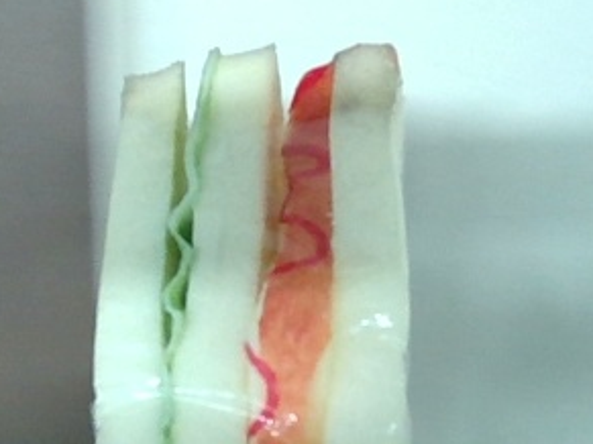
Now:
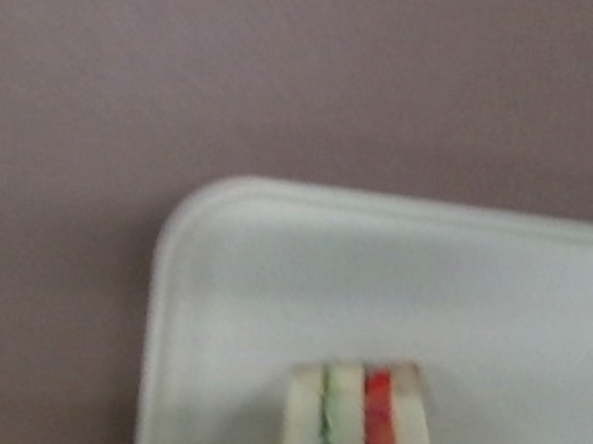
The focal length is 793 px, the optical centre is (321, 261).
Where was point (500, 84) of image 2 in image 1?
out of view
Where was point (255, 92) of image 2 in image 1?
out of view
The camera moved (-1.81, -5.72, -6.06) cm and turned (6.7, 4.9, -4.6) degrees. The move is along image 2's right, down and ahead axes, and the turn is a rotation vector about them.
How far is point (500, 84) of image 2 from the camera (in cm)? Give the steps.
In image 1: out of view, so can't triangulate
Depth by eye ≈ 28.7 cm
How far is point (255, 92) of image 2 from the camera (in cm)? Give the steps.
In image 1: out of view, so can't triangulate
Depth by eye ≈ 28.2 cm
